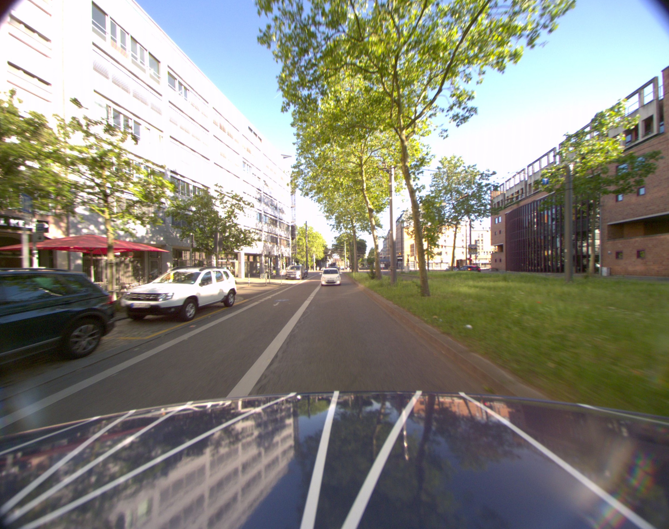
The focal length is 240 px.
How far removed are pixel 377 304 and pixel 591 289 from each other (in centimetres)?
929

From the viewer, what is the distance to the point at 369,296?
41.6ft

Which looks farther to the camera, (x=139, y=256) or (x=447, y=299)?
(x=139, y=256)

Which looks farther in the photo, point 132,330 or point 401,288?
point 401,288

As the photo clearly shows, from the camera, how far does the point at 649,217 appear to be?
24691 mm

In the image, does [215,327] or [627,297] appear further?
[627,297]

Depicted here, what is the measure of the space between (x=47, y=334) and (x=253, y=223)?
3509 centimetres

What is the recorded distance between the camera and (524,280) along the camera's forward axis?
16500 mm

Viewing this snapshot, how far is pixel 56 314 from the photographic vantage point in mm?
4064

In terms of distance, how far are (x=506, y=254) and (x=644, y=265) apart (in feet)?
98.0

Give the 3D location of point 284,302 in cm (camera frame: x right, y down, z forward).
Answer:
(-245, 185, 1201)

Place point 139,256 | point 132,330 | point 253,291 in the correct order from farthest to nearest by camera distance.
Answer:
point 139,256 → point 253,291 → point 132,330

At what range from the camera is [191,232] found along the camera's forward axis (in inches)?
825

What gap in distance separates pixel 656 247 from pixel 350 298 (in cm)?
3346

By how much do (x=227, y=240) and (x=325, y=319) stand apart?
17940 mm

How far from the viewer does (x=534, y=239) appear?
128 feet

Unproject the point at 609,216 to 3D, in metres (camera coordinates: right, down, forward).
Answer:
(32.97, -5.76, 29.08)

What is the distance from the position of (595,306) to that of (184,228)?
25609 mm

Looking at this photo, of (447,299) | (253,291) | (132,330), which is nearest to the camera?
(132,330)

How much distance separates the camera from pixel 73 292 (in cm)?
451

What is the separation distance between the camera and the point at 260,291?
1767cm

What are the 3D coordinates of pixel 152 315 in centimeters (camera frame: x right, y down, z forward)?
(-505, 141, 680)

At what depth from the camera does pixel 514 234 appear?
1765 inches
